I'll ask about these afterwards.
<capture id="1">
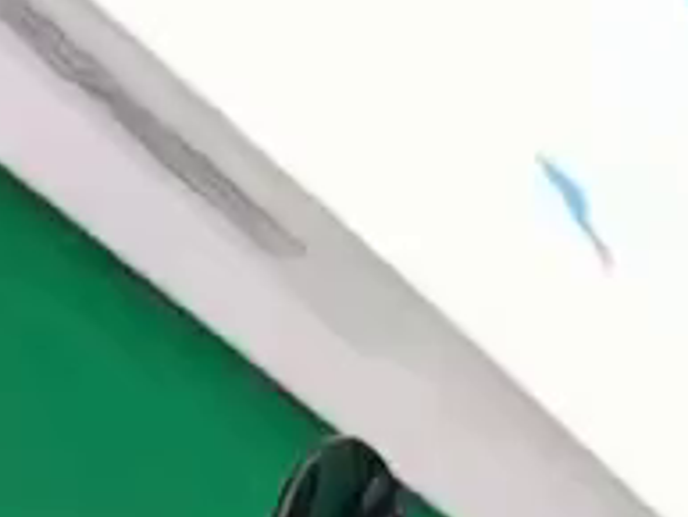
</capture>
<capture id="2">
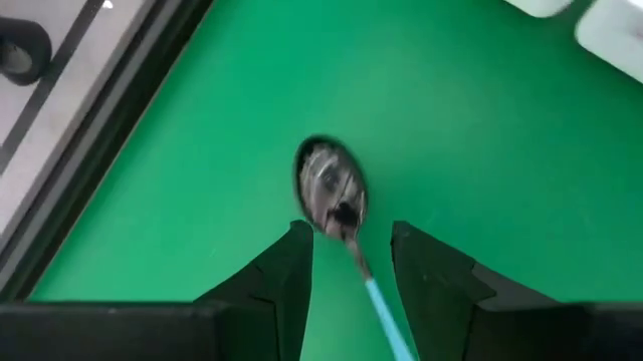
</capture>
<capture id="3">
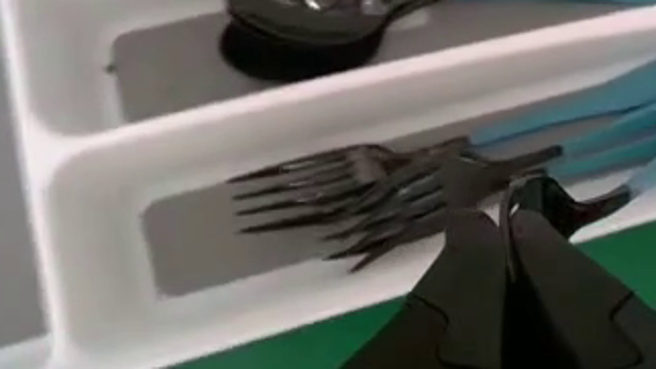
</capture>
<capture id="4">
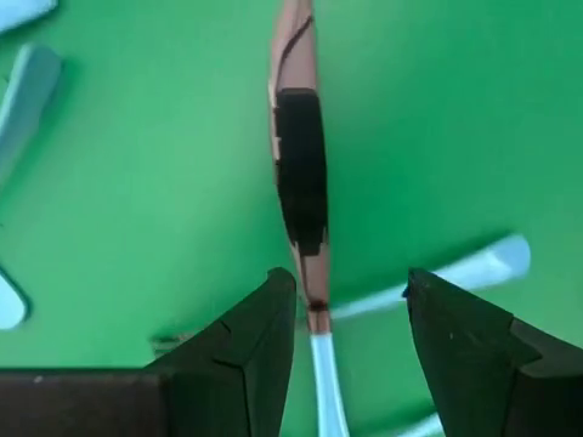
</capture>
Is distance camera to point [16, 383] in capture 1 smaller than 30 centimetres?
yes

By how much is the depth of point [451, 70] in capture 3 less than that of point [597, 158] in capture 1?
8.1 centimetres

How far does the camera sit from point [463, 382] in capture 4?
approximately 7.3 centimetres

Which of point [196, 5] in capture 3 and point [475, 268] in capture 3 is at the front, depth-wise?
point [475, 268] in capture 3

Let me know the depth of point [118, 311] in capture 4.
approximately 17.5 centimetres

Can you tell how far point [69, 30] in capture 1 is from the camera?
approximately 13.5 centimetres

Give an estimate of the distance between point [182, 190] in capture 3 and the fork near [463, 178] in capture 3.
approximately 9.3 centimetres

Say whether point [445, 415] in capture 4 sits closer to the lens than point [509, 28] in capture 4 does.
yes

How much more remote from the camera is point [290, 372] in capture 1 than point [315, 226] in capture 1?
approximately 3.9 centimetres

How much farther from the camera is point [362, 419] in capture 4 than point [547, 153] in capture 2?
3.1 centimetres

